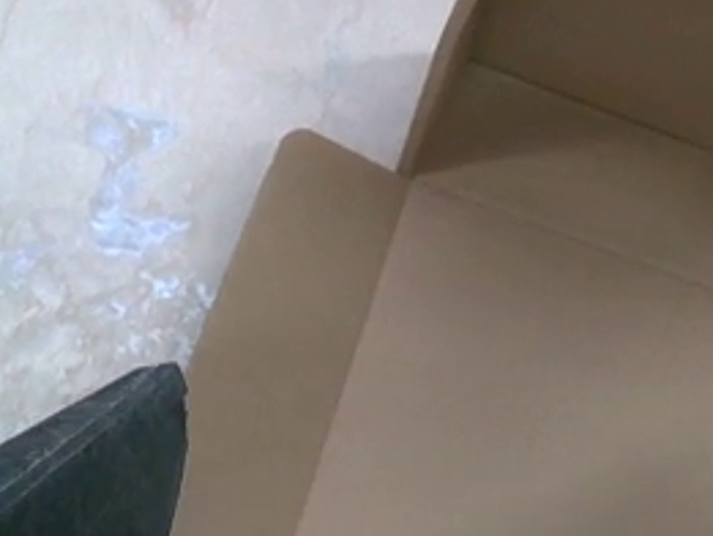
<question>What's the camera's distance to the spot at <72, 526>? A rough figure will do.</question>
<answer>About 115 millimeters from the camera.</answer>
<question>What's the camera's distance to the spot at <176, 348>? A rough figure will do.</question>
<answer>About 367 millimeters from the camera.</answer>
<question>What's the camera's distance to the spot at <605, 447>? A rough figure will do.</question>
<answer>About 375 millimeters from the camera.</answer>
